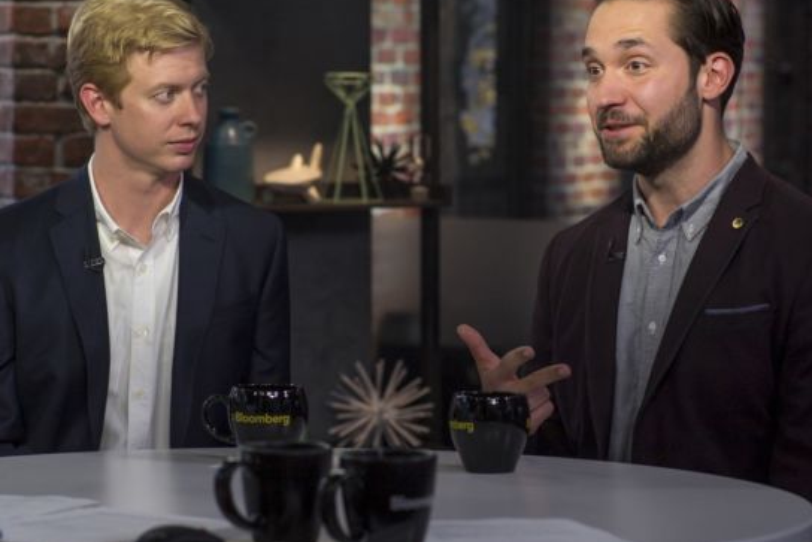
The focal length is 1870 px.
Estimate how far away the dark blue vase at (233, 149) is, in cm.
411.7
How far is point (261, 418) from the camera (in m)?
2.045
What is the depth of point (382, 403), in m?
4.477
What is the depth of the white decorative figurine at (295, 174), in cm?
425.8
